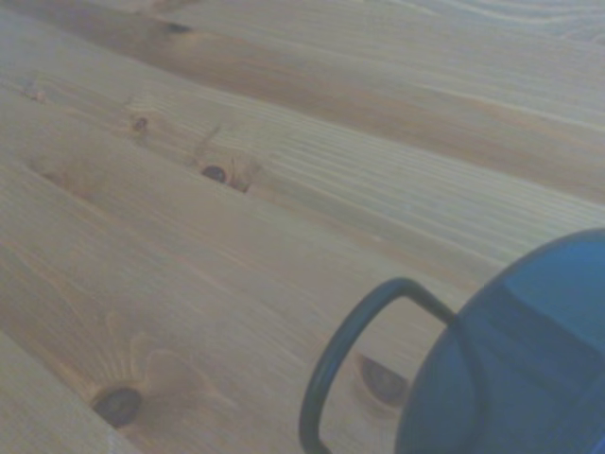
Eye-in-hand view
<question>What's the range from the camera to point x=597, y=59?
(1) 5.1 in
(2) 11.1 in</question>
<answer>2</answer>
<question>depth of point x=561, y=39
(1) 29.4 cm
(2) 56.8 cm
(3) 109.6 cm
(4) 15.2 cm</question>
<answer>1</answer>
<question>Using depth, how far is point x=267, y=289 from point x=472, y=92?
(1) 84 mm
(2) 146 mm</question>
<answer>2</answer>
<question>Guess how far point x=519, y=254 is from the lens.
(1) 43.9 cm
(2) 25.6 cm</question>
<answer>2</answer>
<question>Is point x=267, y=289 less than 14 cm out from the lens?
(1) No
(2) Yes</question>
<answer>1</answer>
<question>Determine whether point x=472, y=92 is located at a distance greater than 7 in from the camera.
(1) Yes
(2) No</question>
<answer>1</answer>
